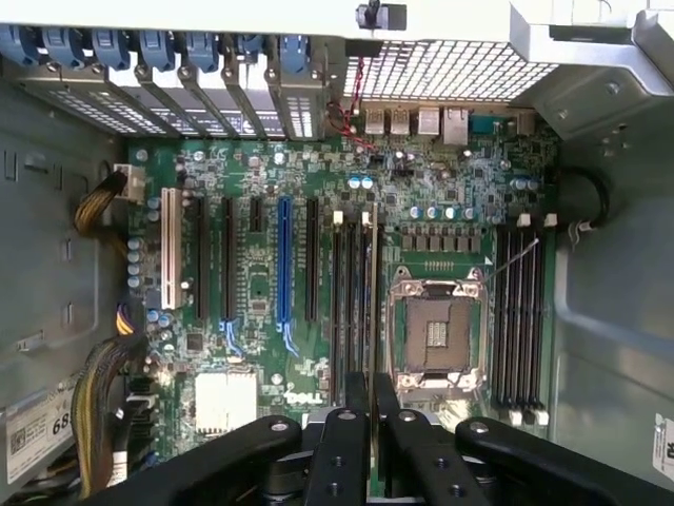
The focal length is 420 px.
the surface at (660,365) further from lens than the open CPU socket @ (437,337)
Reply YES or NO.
NO.
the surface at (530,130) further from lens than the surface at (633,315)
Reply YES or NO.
YES.
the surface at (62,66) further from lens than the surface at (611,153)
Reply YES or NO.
NO.
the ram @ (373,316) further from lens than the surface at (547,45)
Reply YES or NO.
YES.
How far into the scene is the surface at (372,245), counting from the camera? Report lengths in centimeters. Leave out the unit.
30.4
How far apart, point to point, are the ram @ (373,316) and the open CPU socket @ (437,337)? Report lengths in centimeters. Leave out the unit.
5.2
